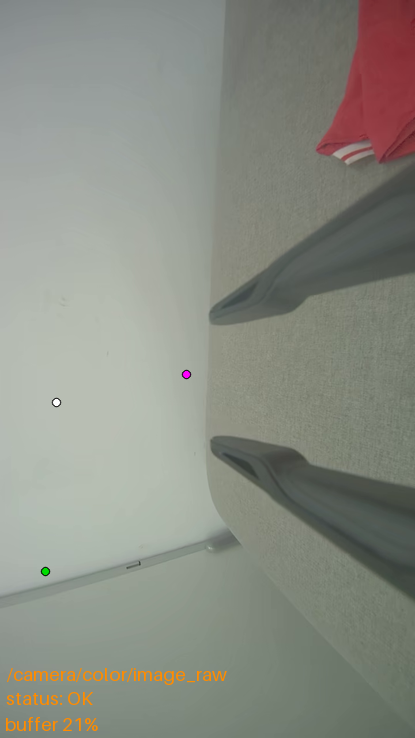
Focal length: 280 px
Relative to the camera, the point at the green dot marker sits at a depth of 64 cm.
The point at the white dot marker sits 61 cm from the camera.
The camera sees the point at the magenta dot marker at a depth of 73 cm.
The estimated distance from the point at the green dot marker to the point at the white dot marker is 41 cm.
